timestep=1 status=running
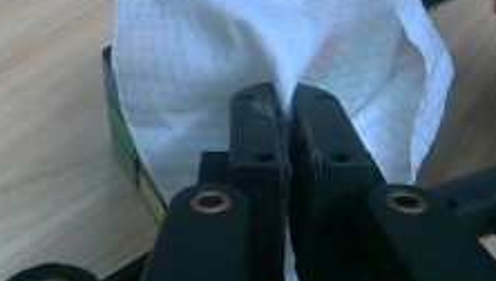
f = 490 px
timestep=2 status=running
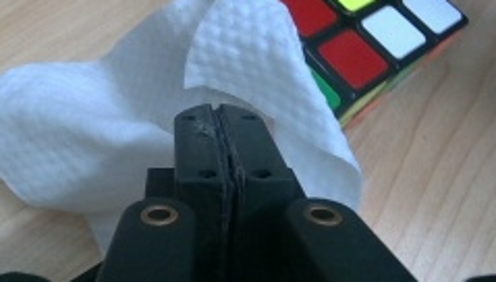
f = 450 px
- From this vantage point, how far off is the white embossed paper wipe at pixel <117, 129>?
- 10.1 cm.
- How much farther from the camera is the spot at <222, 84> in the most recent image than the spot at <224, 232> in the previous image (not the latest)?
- 3.1 cm.
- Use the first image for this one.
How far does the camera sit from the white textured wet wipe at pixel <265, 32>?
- 10.3 cm.
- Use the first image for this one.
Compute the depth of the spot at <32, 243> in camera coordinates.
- 15.0 cm.
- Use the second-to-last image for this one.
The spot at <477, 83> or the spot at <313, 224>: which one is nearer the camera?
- The spot at <313, 224>.
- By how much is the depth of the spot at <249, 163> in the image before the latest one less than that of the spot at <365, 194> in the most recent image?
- 9.6 cm.
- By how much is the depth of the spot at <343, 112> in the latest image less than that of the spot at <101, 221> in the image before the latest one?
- 4.0 cm.
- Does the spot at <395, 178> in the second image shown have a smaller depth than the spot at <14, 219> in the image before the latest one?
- No.
